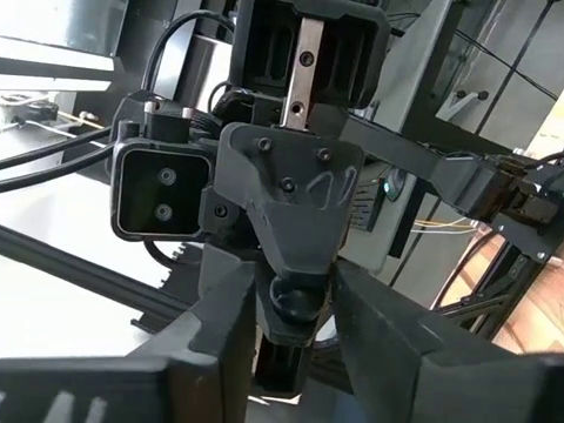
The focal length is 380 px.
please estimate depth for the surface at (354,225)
123.9 cm
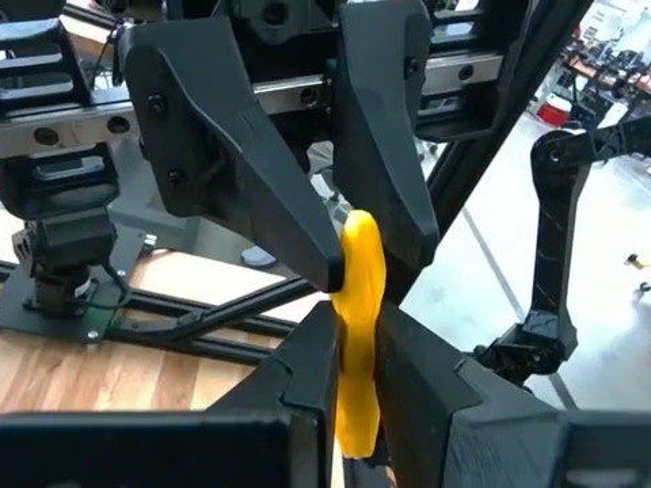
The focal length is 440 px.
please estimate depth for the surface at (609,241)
401.2 cm
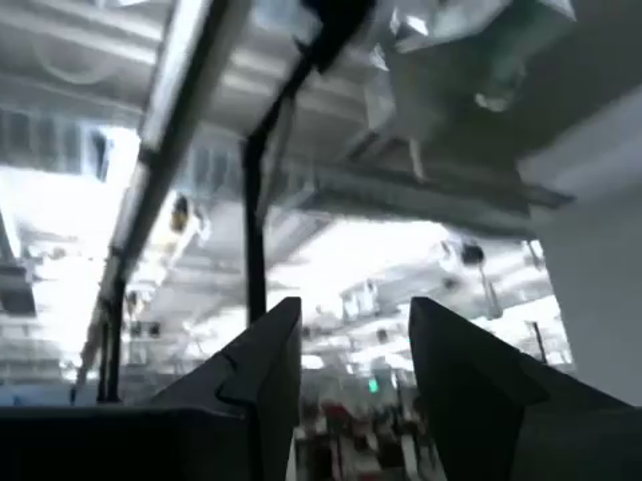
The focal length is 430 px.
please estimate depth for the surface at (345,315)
518.1 cm
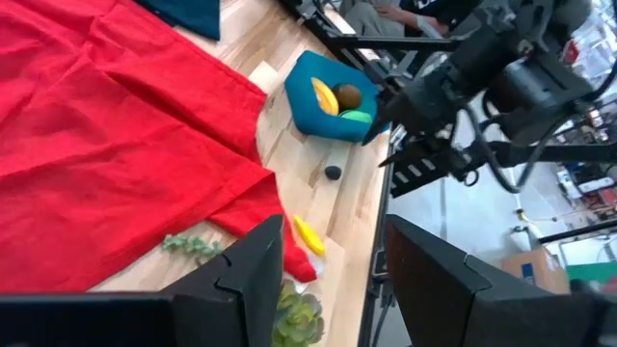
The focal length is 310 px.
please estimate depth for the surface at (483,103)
36.4 cm
